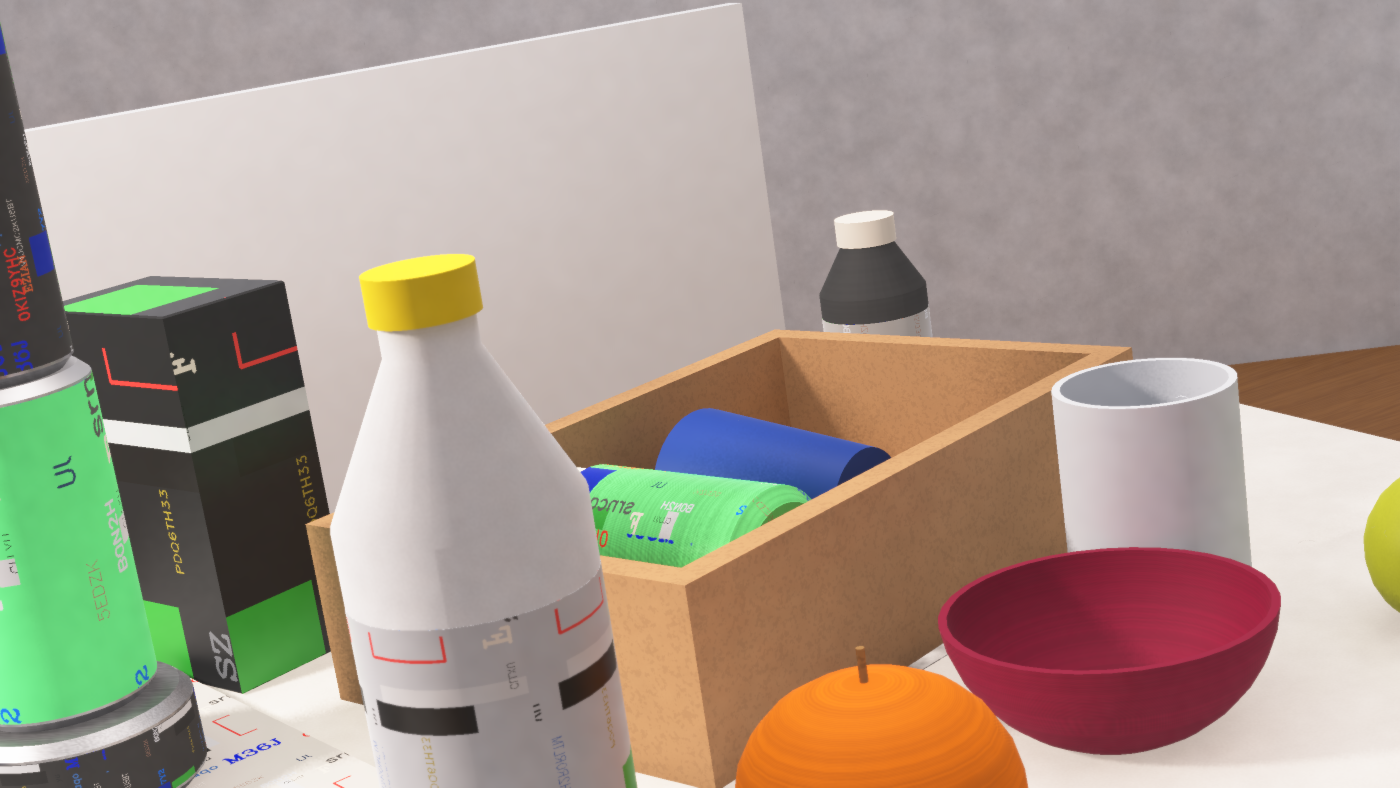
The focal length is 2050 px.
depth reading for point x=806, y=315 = 337 cm
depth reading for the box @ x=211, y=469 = 83 cm
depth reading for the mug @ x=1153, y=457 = 73 cm
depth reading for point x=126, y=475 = 86 cm
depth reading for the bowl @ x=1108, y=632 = 74 cm
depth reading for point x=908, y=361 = 96 cm
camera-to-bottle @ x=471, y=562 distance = 51 cm
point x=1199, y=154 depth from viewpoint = 326 cm
